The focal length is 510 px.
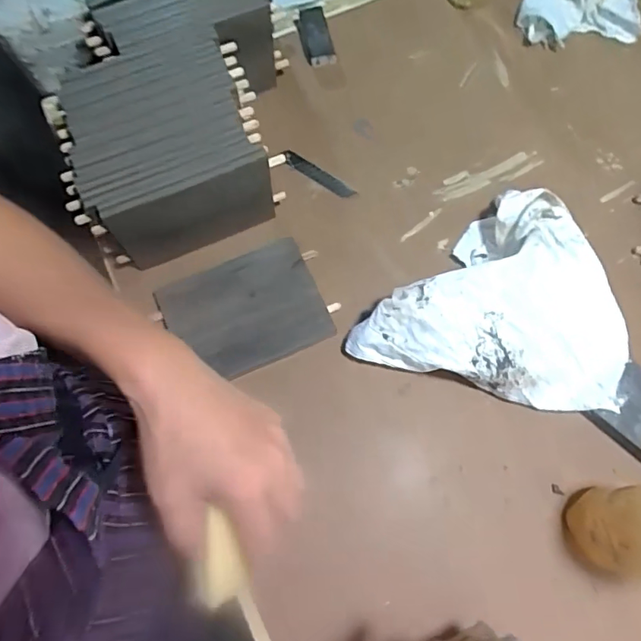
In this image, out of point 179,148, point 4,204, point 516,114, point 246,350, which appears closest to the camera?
point 4,204

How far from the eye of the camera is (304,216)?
574 millimetres

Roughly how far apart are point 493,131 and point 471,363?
0.296 m

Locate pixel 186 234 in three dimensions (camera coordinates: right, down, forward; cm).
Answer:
(-13.3, -8.6, 51.2)

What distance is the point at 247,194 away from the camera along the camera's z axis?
0.495 m

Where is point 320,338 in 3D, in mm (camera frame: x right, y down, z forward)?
(0, 18, 521)

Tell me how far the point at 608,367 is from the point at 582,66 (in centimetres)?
38.3

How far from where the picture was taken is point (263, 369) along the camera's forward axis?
0.510 m

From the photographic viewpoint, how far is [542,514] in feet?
1.594

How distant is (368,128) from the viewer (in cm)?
62.4

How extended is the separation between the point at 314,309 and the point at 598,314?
27.5cm

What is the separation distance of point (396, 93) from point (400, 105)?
0.049 ft

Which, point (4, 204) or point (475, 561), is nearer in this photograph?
point (4, 204)

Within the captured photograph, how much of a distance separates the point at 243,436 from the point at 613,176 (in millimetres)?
530

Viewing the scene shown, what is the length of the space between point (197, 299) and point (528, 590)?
1.368 feet

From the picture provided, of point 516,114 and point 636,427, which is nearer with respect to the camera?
point 636,427

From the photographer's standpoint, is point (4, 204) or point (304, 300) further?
point (304, 300)

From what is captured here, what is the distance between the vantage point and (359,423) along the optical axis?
1.688 ft

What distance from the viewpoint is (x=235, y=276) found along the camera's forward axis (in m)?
0.530

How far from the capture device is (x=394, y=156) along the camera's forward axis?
1.975ft

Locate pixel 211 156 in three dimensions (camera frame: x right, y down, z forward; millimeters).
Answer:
(-98, -148, 463)

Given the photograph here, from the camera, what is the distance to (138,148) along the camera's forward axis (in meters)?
0.464

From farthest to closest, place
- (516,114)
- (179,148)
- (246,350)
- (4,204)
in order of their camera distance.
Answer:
(516,114) → (246,350) → (179,148) → (4,204)
